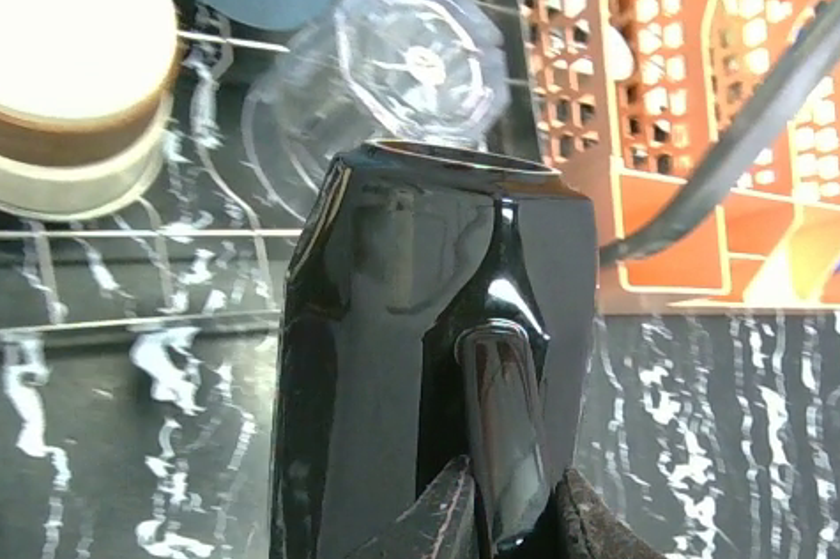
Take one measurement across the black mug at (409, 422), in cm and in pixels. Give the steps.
Real size ≈ 6.8 cm
Opposite edges: (277, 405), (573, 444)
Size in the image = sqrt((573 - 277)^2 + (444 - 405)^2) = 299 px
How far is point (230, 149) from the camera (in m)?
0.33
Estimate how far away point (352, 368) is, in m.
0.14
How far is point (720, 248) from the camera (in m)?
0.40
